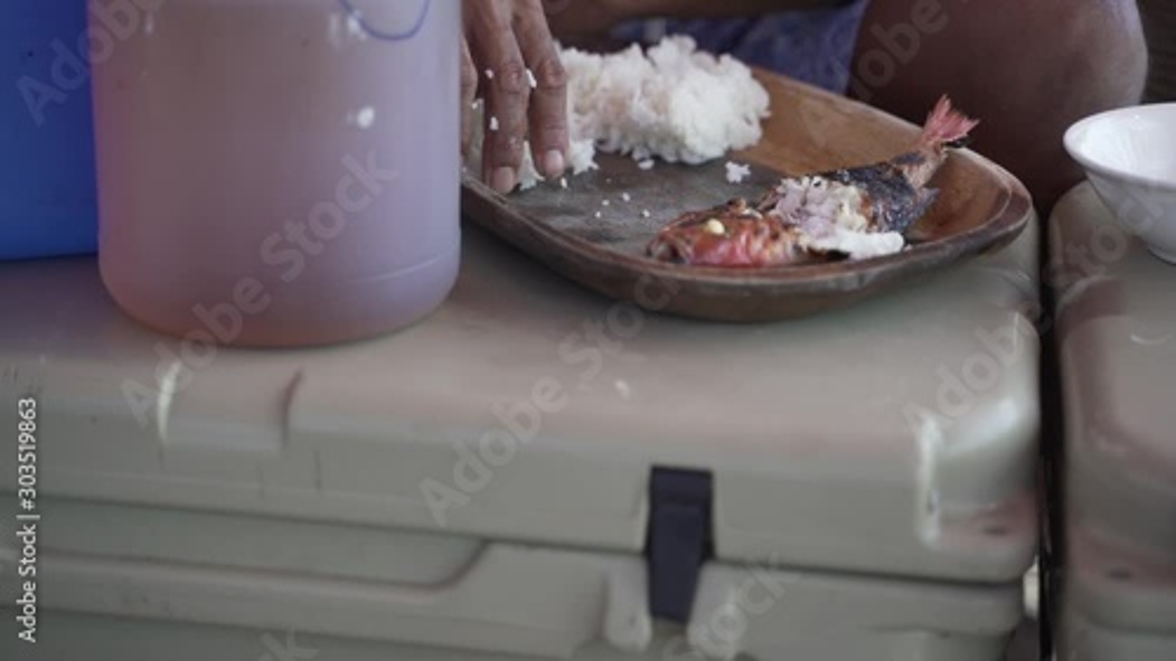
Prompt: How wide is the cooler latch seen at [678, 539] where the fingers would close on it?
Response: Approx. 0.1 feet.

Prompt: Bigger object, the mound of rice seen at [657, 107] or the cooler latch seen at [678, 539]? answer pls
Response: The mound of rice.

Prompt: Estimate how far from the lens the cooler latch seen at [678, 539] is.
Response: Approx. 3.8 feet.

